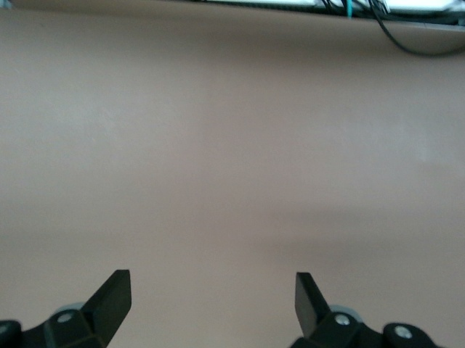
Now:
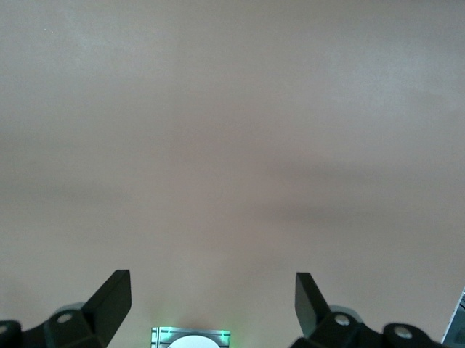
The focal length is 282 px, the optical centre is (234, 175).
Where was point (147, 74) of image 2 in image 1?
[176, 167]
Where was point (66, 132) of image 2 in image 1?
[101, 224]
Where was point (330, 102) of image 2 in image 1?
[347, 180]
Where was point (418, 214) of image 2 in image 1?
[452, 283]
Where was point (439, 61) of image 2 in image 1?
[440, 137]
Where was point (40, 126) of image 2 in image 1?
[77, 221]
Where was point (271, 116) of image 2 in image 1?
[293, 197]
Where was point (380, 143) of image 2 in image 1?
[399, 214]
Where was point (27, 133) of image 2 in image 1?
[66, 227]
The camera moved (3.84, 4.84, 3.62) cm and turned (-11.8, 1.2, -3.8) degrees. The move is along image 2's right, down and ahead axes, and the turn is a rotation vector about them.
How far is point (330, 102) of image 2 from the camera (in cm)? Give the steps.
Same point in image 1: (347, 180)
Lens distortion: small
Corrected for the turn = (347, 180) rotated by (11.8, -1.2, 3.8) degrees = (343, 129)
Shift in y = 129 − 102 = 27 px
Pixels from centre = 129 − 175 = -46 px
Depth = (focal length × move down − pixels from centre × move ahead) ÷ shift = (282 × 4.84 − (-46) × 3.62) ÷ 27 = (1364.88 − (-166.52)) ÷ 27 = 1531.4 ÷ 27 = 56.7 cm
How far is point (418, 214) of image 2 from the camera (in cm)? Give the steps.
Same point in image 1: (452, 283)
Lens distortion: small
Corrected for the turn = (452, 283) rotated by (11.8, -1.2, 3.8) degrees = (425, 232)
Shift in y = 232 − 214 = 18 px
Pixels from centre = 232 − 175 = 57 px
Depth = (focal length × move down − pixels from centre × move ahead) ÷ shift = (282 × 4.84 − 57 × 3.62) ÷ 18 = (1364.88 − 206.34) ÷ 18 = 1158.54 ÷ 18 = 64.4 cm
